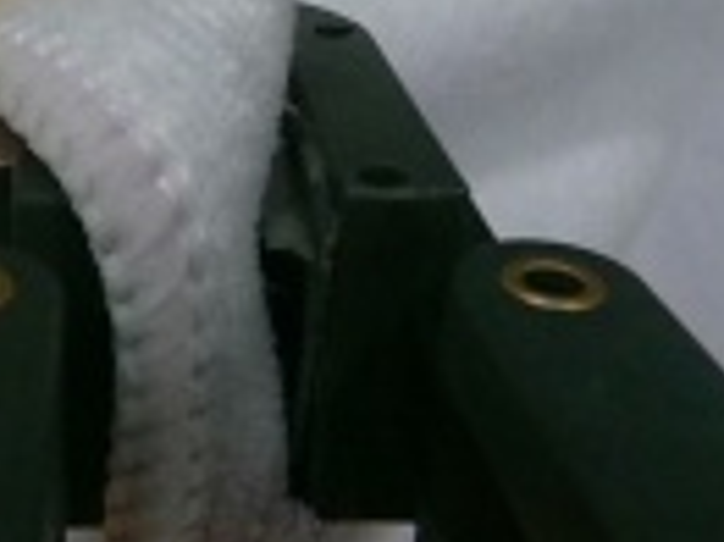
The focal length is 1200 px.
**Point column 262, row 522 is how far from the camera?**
9.8 centimetres.

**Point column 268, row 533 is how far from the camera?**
9.8 centimetres.

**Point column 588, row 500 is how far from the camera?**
6.3 centimetres.

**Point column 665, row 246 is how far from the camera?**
23.2 centimetres.

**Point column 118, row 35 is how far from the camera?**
9.2 centimetres.

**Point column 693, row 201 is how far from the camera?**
23.7 centimetres.

